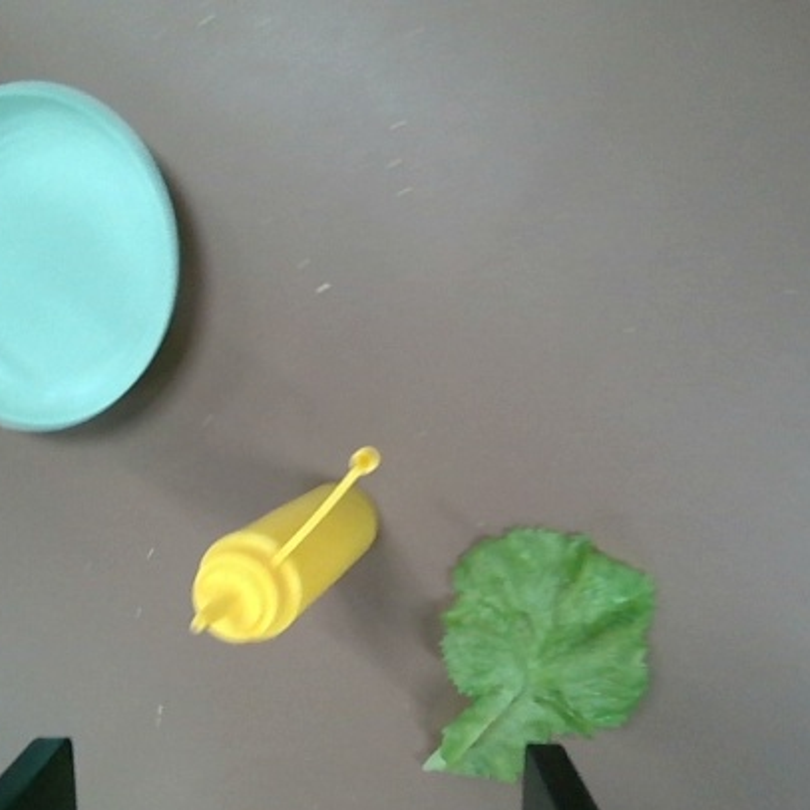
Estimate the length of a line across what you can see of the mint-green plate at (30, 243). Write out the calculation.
Physical span: about 20.1 cm
Edges: (33, 82), (33, 428)
Apparent span = 428 - 82 = 346 px
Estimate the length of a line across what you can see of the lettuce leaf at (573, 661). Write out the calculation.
Physical span: about 10.9 cm
Edges: (442, 644), (648, 671)
Apparent span = sqrt((648 - 442)^2 + (671 - 644)^2) = 208 px
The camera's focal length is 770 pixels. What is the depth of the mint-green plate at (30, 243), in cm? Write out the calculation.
Depth = focal length * physical span / apparent span = 770 * 20.1 / 346 = 44.7 cm
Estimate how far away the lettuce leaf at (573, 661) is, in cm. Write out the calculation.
Depth = focal length * physical span / apparent span = 770 * 10.9 / 208 = 40.4 cm
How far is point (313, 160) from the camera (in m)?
0.43
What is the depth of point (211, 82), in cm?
43.8
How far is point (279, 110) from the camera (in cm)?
43.0
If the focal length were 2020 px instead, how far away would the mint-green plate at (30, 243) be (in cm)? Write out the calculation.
Depth = focal length * physical span / apparent span = 2020 * 20.1 / 346 = 117.3 cm
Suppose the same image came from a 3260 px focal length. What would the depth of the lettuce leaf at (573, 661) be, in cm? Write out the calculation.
Depth = focal length * physical span / apparent span = 3260 * 10.9 / 208 = 170.8 cm
